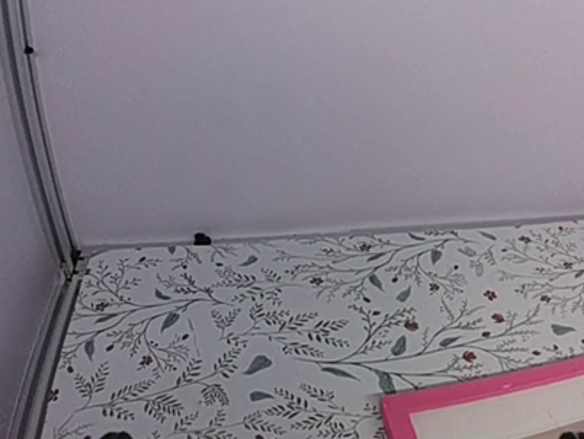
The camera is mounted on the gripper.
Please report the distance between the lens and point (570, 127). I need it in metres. 0.632 metres.
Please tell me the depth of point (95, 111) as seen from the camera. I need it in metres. 0.566 metres.
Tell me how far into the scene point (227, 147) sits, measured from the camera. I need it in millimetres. 612 millimetres.
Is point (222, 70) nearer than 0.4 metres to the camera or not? No.
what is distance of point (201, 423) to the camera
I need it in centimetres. 42.9 centimetres.
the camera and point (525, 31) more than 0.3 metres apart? Yes.
